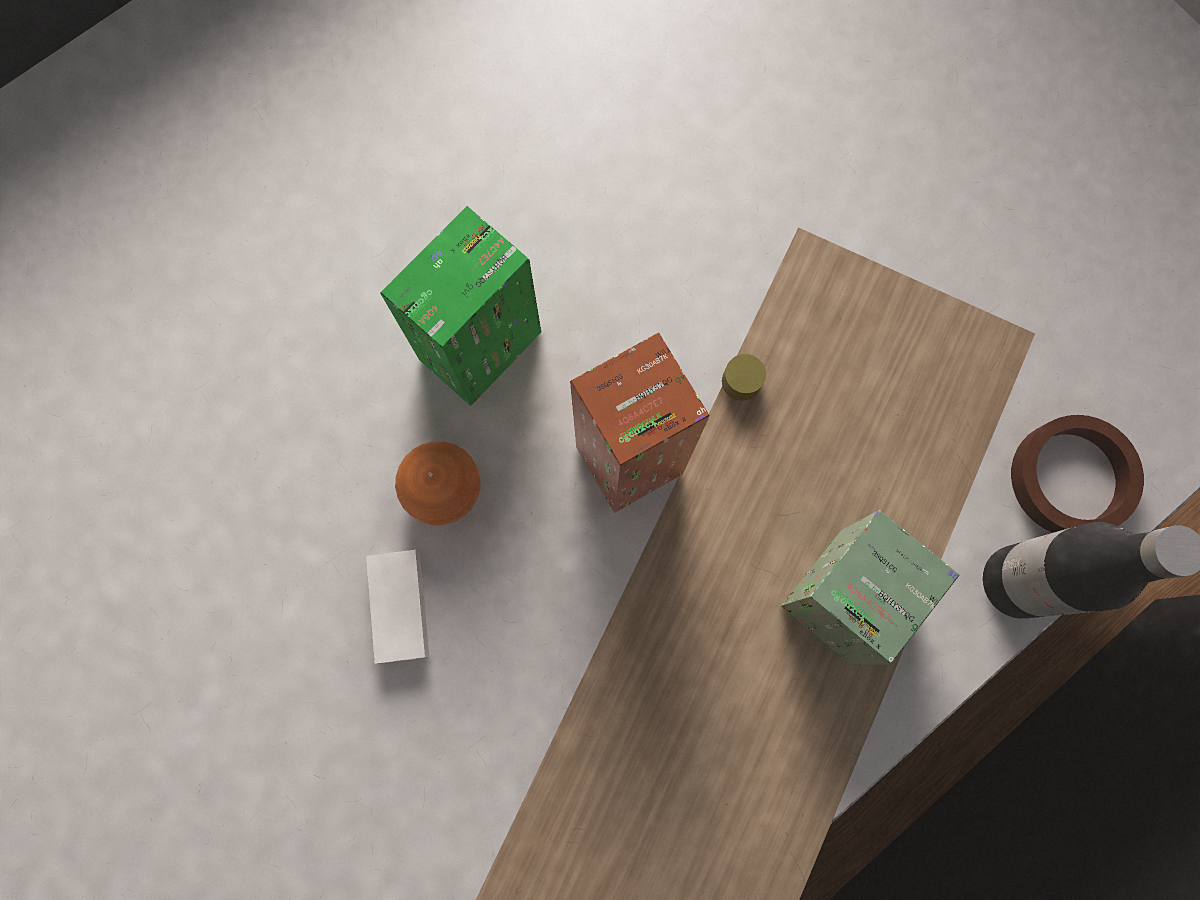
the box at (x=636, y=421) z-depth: 63.5 centimeters.
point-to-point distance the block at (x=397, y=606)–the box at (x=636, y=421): 27.9 centimeters.
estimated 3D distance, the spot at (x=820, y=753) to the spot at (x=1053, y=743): 91.7 centimeters.
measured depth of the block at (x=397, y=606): 79.0 centimeters.
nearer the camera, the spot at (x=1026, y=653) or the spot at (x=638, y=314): The spot at (x=638, y=314).
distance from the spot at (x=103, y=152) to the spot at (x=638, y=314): 50.0 centimeters.
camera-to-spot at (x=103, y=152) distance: 89.4 centimeters.
